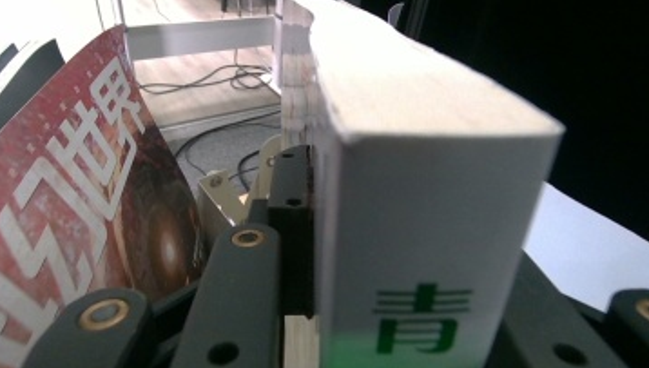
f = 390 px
The red-covered book located at (51,231) sits 0.126 m from the camera.
The range from the camera to the spot at (397,294) is 0.053 m.
From where the picture was taken, the spot at (42,234) is about 0.123 m away.
Comparing the spot at (231,149) with the spot at (271,232), the object at greater depth is the spot at (231,149).
